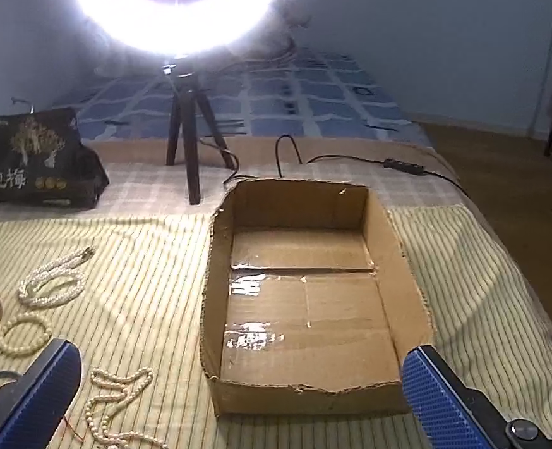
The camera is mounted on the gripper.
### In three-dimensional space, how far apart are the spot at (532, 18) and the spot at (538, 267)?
approx. 1.383 m

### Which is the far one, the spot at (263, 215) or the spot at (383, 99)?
the spot at (383, 99)

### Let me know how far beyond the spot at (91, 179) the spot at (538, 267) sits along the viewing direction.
approx. 0.466 m

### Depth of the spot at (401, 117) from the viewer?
approx. 0.911 m

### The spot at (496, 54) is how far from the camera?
approx. 1.612 m

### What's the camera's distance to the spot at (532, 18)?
approx. 1.467 m

